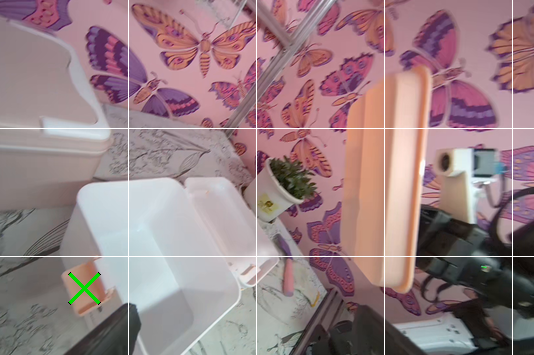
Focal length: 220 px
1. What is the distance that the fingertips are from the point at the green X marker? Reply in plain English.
About 21.3 centimetres from the point at the green X marker.
